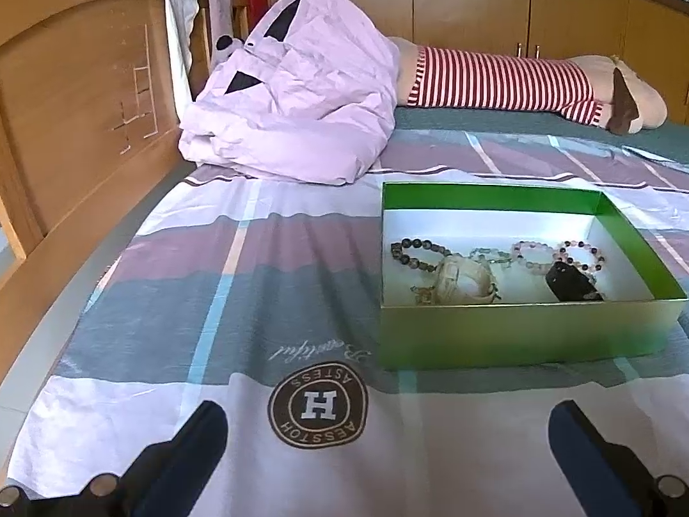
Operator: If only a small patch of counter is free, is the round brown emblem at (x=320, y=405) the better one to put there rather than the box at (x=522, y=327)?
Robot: yes
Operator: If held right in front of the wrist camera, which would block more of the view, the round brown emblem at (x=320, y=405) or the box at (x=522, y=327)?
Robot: the box
